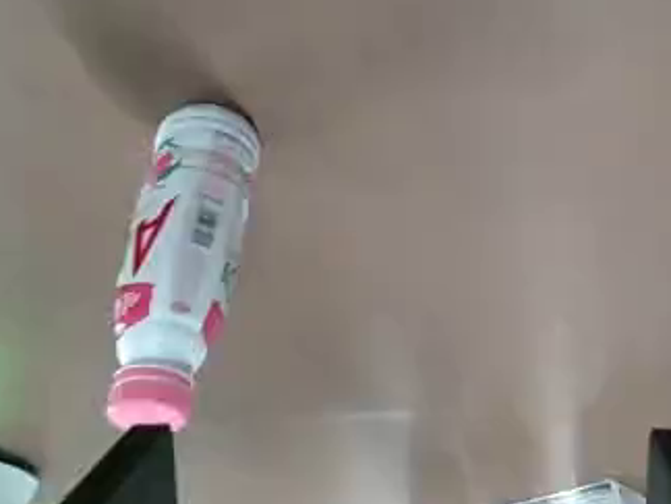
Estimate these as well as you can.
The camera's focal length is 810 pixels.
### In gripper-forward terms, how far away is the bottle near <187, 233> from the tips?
Approx. 29.4 centimeters

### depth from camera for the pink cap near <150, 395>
Approx. 40.3 centimeters

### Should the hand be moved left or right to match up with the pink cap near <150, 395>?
Left

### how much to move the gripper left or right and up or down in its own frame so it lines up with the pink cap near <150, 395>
Left: 15.2 centimeters and down: 9.0 centimeters

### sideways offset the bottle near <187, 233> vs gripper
Left: 15.0 centimeters

